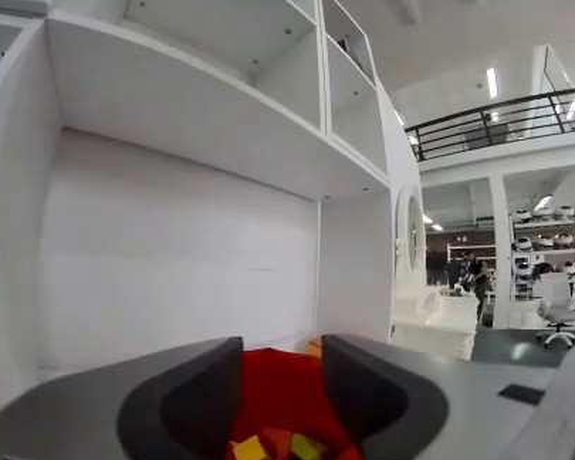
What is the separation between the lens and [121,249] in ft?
0.99

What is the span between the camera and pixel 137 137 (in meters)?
0.28

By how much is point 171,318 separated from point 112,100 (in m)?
0.37

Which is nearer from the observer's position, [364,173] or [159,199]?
[159,199]

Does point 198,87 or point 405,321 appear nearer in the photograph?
point 198,87

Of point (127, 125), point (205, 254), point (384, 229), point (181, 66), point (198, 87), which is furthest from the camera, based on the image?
point (384, 229)

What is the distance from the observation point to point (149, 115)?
9.44 inches

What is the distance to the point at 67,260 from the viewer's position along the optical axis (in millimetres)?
236

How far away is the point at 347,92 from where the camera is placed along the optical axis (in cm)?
57.2

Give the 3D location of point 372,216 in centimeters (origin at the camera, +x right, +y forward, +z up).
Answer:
(23.3, 57.1, 3.7)

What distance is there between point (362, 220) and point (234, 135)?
42.0 cm

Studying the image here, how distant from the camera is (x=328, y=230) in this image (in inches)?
25.79

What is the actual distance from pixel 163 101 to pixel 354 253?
1.818 ft

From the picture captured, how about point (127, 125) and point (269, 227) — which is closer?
point (127, 125)

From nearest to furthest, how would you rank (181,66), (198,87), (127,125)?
1. (181,66)
2. (198,87)
3. (127,125)

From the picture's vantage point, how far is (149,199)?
1.139 ft

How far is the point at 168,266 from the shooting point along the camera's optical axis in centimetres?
36.1

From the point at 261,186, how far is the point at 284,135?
241 mm

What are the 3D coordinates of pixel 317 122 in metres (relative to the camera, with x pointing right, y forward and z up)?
(0.053, 0.349, 0.184)

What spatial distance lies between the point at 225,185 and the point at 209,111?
0.754 ft

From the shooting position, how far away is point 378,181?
0.50m

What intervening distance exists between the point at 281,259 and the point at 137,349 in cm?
39.8

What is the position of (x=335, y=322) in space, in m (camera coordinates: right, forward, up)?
(0.146, 0.600, -0.274)
